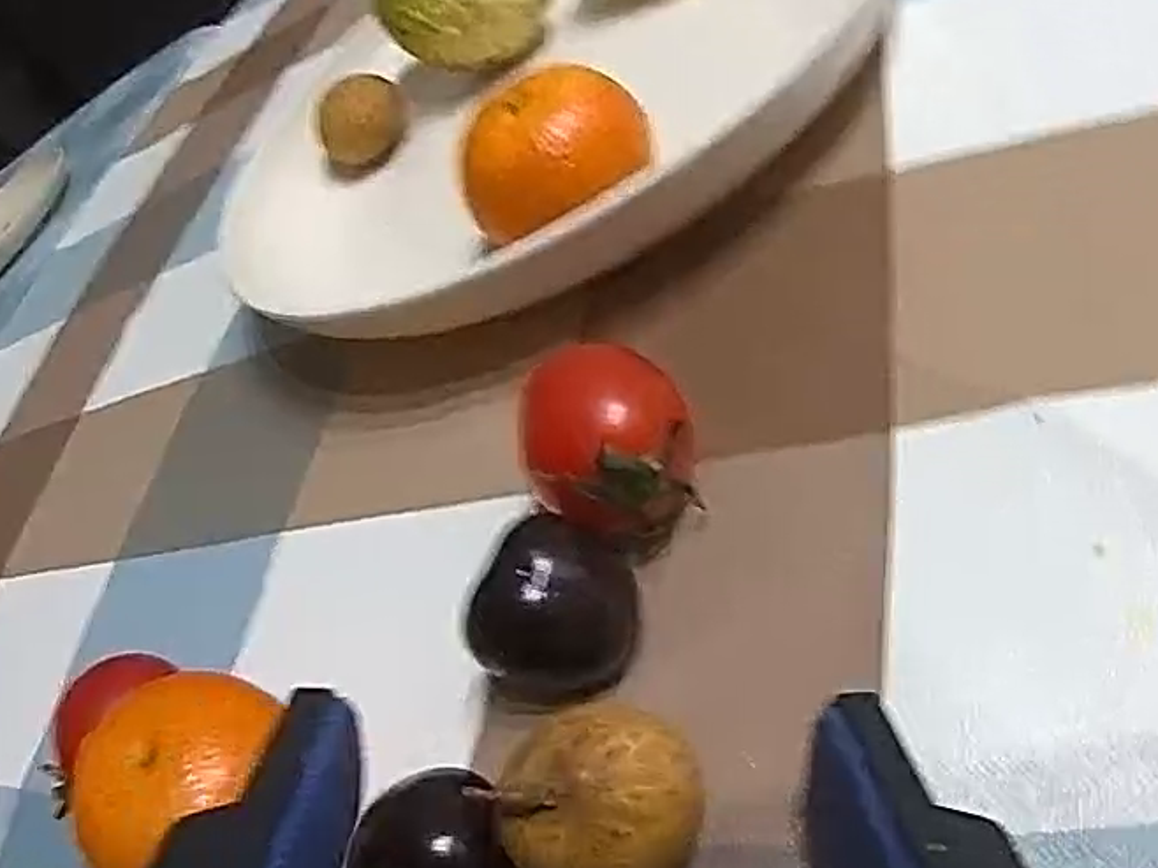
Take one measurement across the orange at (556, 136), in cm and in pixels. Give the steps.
Actual size: about 3.9 cm
Edges: (463, 193), (629, 93)
Size in pixels = sqrt((629 - 463)^2 + (193 - 93)^2) = 194 px
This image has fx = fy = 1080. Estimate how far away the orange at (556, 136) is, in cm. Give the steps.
Depth = focal length * actual size / size in pixels = 1080 * 3.9 / 194 = 21.7 cm
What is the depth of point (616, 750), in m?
0.127
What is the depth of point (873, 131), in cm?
20.8
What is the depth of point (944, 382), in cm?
16.2
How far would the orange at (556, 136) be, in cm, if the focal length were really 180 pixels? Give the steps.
Depth = focal length * actual size / size in pixels = 180 * 3.9 / 194 = 3.6 cm
